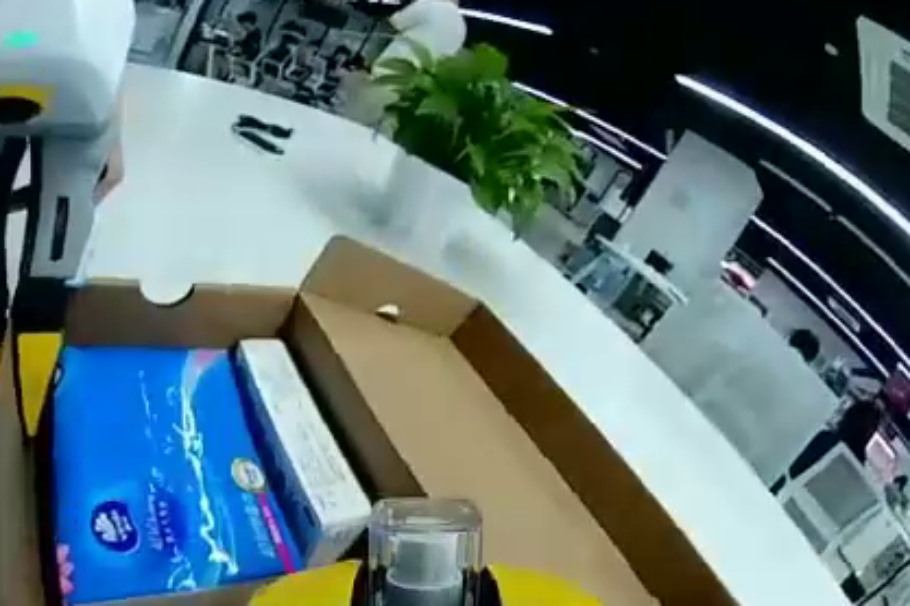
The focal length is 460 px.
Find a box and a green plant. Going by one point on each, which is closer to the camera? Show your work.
Box: at (324, 504), depth ≈ 18.2 cm
Green plant: at (455, 112), depth ≈ 56.8 cm
Depths: 18.2 < 56.8
Closer to the camera: box
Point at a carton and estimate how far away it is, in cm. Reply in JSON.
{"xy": [437, 406], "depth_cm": 25.3}
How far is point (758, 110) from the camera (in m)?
2.417
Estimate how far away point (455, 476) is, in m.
0.205
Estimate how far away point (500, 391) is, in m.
0.335
